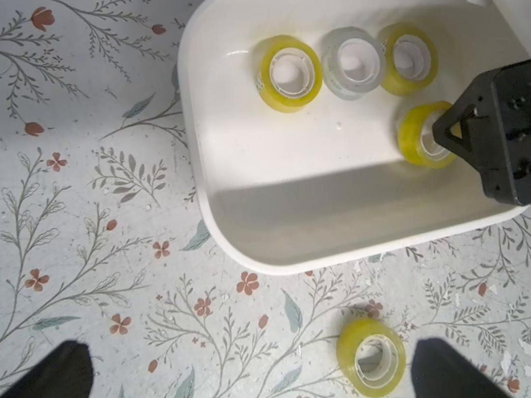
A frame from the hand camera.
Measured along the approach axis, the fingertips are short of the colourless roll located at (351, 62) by 8.7 inches.
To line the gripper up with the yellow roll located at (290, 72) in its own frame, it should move 1.3 inches right and 1.0 inches up.
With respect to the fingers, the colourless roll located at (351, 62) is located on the right.
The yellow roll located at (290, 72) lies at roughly 10.7 inches from the camera.
